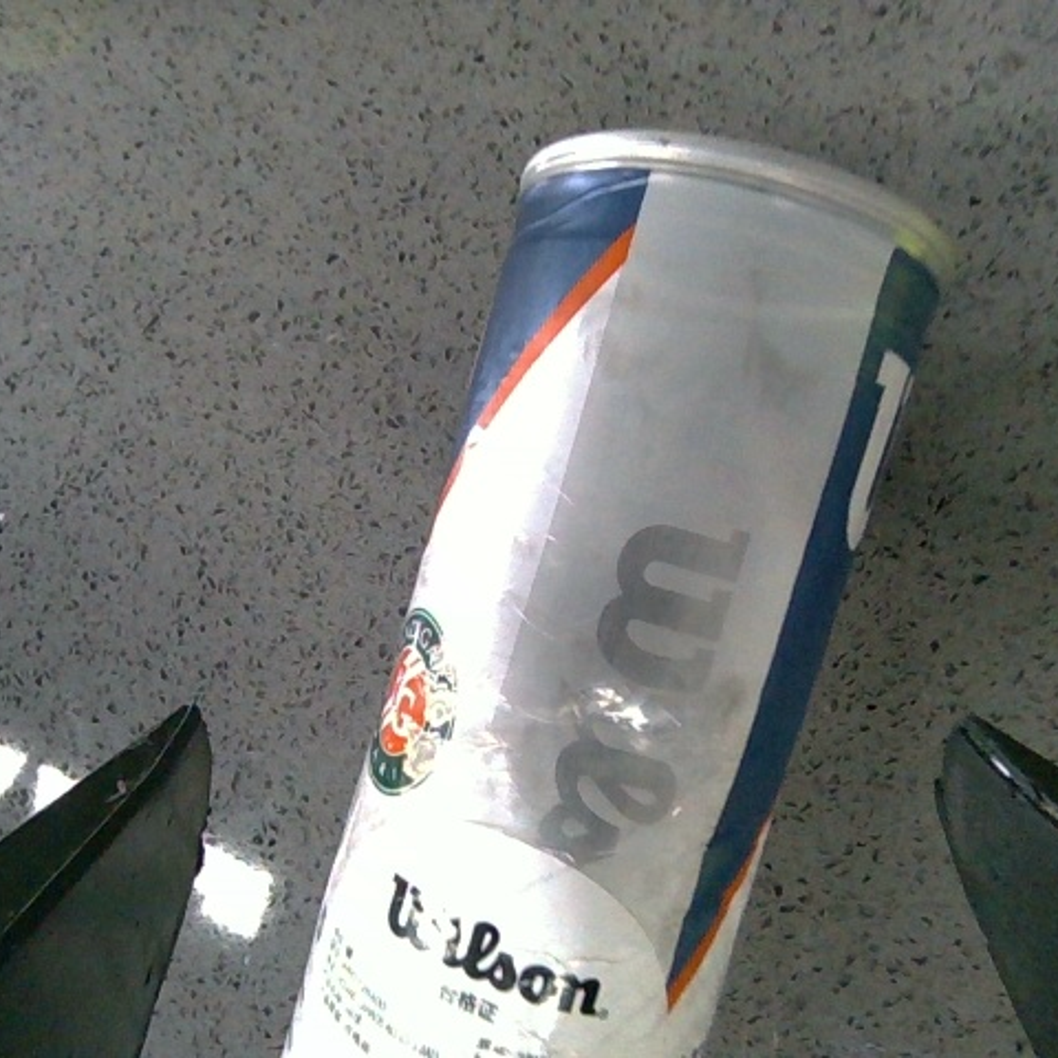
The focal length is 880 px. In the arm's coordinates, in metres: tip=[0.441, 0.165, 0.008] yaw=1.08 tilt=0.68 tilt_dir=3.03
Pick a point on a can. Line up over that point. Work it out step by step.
Can: pixel (715, 307)
Where the gripper would land: (586, 719)
Offset right in the image ≈ 0.017 m
Offset up in the image ≈ 0.055 m
Image right, in the arm's axes = (cos(yaw), sin(yaw)) = (cos(1.08), sin(1.08)) = (0.471, 0.882)
Image up, in the arm's axes = (-sin(yaw), cos(yaw)) = (-0.882, 0.471)
Move = offset right * image right + offset up * image up = 0.017 * (0.471, 0.882) + 0.055 * (-0.882, 0.471) = (-0.041, 0.041) m
Goal = tip + move = (0.441, 0.165) + (-0.041, 0.041) = (0.400, 0.206) m
Distance to move = sqrt((-0.041)^2 + 0.041^2) = 0.058 m
Lined up before the move (within 0.02 m)? 0.058 >= 0.02, so no
